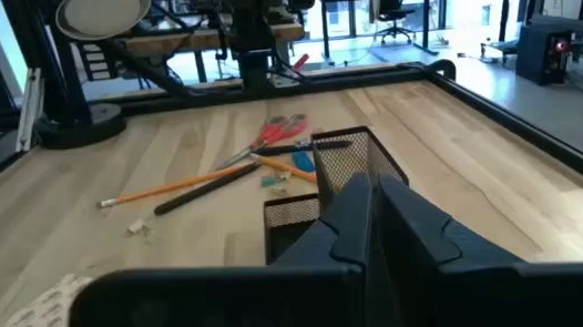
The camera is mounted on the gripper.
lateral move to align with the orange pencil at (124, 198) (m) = 0.272 left
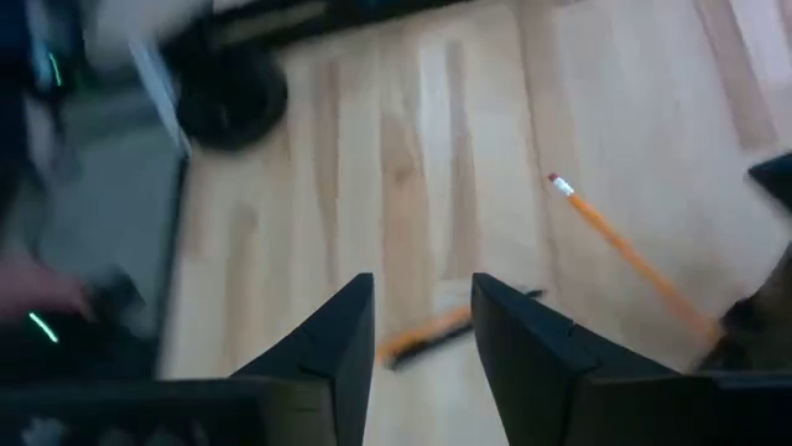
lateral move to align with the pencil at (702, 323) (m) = 0.209 right
